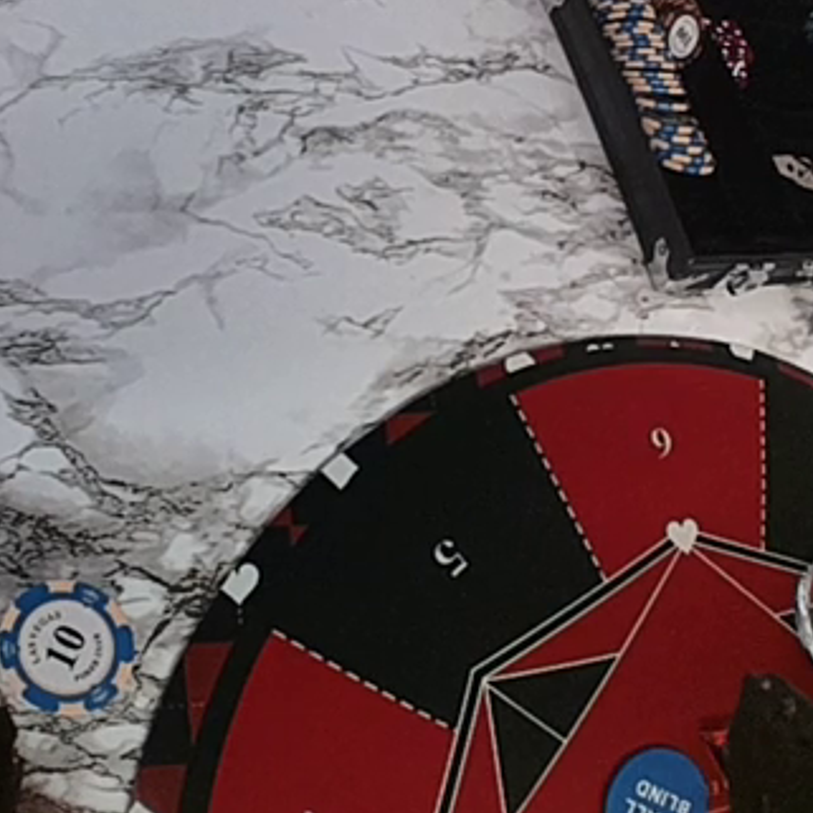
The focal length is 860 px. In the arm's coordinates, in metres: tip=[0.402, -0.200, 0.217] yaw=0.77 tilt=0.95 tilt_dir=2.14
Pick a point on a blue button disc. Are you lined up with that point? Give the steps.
Blue button disc: at (657, 809)
Where the gripper would land, going straight down: (215, 724)
Error right in the picture ~ 0.172 m
Error up in the picture ~ -0.043 m
Picture right, in the arm's axes = (cos(yaw), sin(yaw)) = (cos(0.77), sin(0.77)) = (0.718, 0.696)
Picture up, in the arm's axes = (-sin(yaw), cos(yaw)) = (-0.696, 0.718)
Move = error right * picture right + error up * picture up = 0.172 * (0.718, 0.696) + (-0.043) * (-0.696, 0.718) = (0.153, 0.089) m
Target = tip + move = (0.402, -0.200) + (0.153, 0.089) = (0.555, -0.111) m
Length of the move = sqrt(0.153**2 + 0.089**2) = 0.177 m
Lined up (within 0.02 m)? 0.177 >= 0.02, so no
